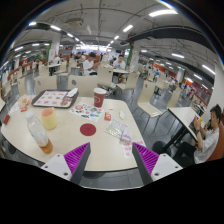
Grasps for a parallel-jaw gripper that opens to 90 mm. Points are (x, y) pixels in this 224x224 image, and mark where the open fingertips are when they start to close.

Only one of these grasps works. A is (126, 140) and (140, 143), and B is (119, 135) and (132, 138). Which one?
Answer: B

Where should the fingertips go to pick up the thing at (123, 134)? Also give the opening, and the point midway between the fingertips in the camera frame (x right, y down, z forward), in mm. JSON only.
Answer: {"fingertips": [[119, 134], [132, 138]], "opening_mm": 78, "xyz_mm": [75, 136, 463]}

